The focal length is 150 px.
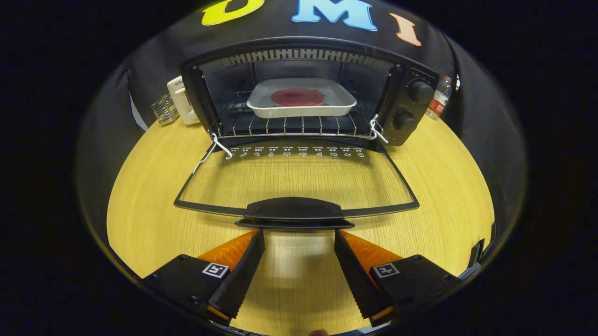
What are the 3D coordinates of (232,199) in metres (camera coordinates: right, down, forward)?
(-0.089, 0.037, 0.177)

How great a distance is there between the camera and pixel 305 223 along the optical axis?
5.32 inches

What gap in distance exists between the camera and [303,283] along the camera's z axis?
125 millimetres

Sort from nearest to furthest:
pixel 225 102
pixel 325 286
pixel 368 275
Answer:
pixel 368 275 → pixel 325 286 → pixel 225 102

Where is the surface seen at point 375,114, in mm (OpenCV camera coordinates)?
(103, -97, 186)

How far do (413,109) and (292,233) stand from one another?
24.9cm

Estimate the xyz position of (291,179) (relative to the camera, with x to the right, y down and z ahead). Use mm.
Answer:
(-16, 8, 200)

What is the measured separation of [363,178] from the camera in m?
0.204

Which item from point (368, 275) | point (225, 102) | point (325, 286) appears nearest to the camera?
point (368, 275)

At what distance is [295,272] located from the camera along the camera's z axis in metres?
0.132

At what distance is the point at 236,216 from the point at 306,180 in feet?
0.341

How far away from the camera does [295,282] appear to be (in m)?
0.126

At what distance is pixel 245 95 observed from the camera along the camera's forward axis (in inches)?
10.03

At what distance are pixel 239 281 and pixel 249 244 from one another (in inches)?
1.82

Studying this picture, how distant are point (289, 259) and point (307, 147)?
17.3 cm

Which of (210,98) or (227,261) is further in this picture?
(210,98)

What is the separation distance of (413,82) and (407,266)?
8.50 inches

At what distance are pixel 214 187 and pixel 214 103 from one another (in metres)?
0.131

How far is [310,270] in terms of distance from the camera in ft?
0.442

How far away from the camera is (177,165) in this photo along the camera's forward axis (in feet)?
0.696

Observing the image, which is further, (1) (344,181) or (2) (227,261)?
(1) (344,181)

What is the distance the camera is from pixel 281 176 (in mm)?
201
